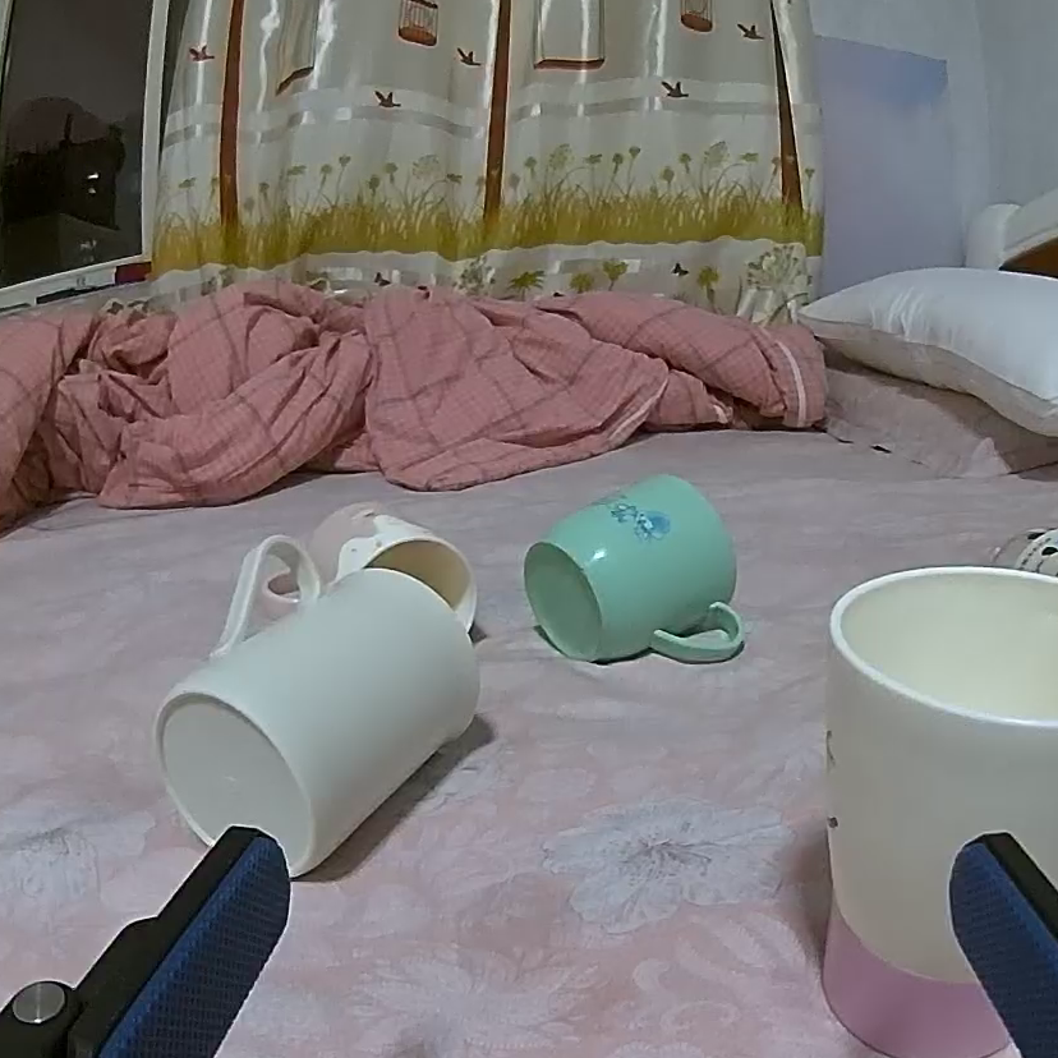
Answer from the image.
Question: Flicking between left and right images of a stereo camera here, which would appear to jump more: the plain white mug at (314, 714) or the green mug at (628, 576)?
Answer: The plain white mug.

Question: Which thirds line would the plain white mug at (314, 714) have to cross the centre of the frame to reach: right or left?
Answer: Right.

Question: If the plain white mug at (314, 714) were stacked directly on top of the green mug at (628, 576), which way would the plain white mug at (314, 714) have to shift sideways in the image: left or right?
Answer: Right.

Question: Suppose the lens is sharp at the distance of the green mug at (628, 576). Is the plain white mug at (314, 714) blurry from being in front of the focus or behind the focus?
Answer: In front of the focus.

